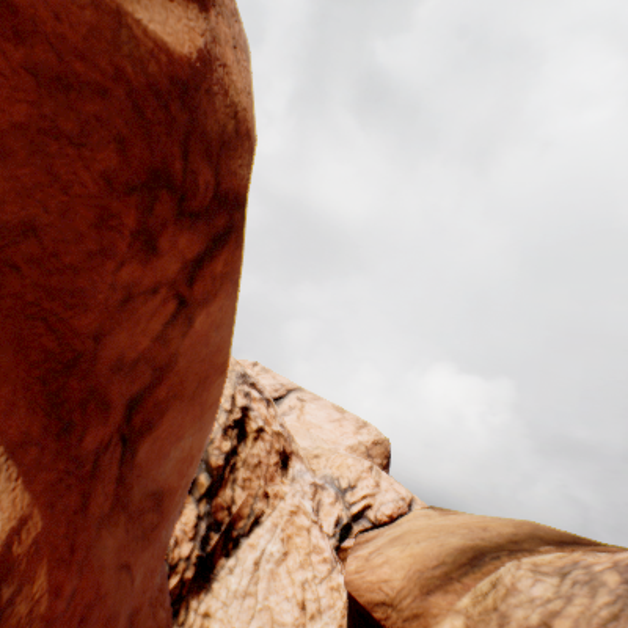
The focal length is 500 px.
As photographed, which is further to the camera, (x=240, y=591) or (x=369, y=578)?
(x=240, y=591)

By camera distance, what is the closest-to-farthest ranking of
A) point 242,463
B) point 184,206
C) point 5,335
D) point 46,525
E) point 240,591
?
point 5,335, point 46,525, point 184,206, point 240,591, point 242,463

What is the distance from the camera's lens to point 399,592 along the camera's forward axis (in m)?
4.24

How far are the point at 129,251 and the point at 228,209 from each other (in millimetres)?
1559

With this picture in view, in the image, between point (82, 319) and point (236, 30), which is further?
point (236, 30)

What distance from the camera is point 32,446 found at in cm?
394

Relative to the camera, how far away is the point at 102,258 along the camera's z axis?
435cm

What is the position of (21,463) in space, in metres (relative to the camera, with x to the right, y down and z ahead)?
(-2.03, 1.05, 3.82)

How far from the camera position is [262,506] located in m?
30.1

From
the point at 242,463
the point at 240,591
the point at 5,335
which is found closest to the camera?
the point at 5,335

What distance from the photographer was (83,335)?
434 cm

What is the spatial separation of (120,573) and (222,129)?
15.7 feet

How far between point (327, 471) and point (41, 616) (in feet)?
117

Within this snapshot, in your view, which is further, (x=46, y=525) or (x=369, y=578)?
(x=369, y=578)

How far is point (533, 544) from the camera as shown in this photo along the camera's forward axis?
4.88 meters

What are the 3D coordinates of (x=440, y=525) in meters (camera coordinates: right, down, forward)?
(1.47, 2.41, 5.64)

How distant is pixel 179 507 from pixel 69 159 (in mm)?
5062

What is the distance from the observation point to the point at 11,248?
3.71 meters

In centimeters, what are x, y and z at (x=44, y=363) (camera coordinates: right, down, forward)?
(-200, 37, 406)

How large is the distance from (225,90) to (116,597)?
539 cm

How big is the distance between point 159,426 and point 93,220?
270 centimetres

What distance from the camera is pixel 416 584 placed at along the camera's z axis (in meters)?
4.16

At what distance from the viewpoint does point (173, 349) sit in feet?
18.6
